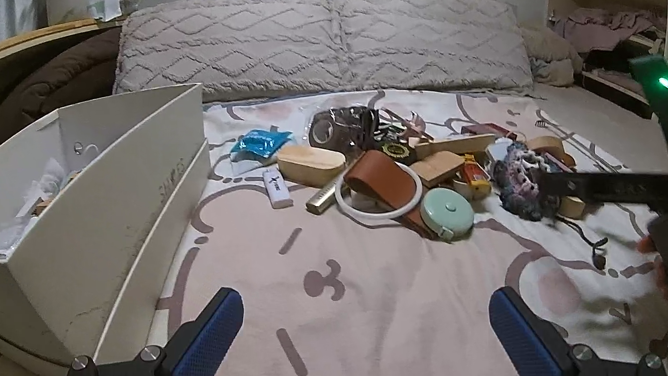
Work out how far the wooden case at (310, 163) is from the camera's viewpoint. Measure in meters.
0.31
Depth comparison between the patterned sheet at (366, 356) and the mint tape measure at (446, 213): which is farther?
mint tape measure
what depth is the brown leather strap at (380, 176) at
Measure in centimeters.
27
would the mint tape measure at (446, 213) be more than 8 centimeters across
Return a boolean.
false
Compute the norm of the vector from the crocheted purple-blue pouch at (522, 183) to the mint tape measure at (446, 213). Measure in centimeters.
9
